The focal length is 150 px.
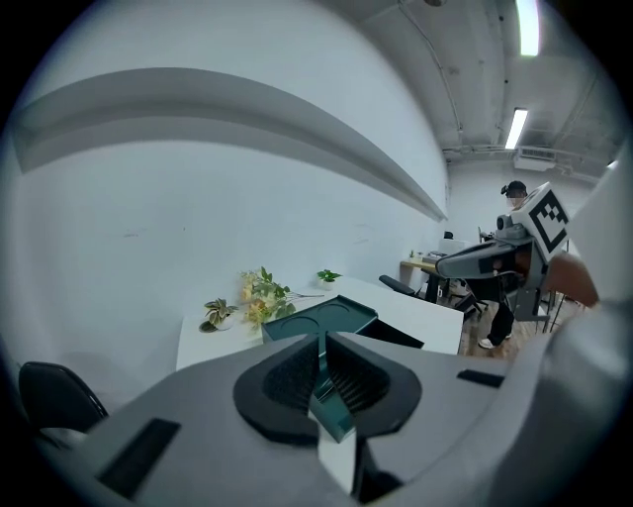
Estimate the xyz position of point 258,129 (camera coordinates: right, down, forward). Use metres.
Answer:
(-0.234, -0.474, 0.443)

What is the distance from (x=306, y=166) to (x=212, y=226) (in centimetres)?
45.3

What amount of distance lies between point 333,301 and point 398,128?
1.30m

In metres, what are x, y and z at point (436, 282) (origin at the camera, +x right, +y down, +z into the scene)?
(1.024, 0.249, 1.112)

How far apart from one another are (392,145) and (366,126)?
12.05 inches

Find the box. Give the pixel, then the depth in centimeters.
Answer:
(320, 319), 33.9 centimeters

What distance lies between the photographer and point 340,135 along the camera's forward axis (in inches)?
23.29

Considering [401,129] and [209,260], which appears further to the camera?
[401,129]

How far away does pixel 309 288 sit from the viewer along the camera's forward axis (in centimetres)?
67.8

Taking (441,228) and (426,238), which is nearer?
(426,238)

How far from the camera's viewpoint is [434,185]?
5.739ft

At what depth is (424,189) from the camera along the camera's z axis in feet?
4.40

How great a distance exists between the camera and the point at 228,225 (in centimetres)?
44.9

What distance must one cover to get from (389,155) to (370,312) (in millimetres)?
896

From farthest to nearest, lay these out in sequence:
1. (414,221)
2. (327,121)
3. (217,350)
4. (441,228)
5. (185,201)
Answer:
1. (441,228)
2. (414,221)
3. (327,121)
4. (185,201)
5. (217,350)

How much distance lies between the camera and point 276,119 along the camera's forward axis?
18.36 inches

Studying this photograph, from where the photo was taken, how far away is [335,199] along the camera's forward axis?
74.6 centimetres

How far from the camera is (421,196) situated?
156.2 cm
